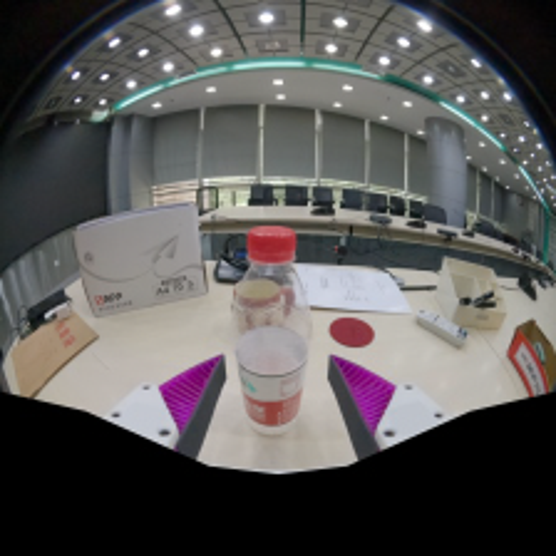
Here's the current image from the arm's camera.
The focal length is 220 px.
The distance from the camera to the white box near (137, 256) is 39.1 cm.
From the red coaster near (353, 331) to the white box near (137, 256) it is 46.9 cm.
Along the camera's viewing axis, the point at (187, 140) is 386.8 cm out.
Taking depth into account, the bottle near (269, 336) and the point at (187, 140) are 530.2 cm apart.
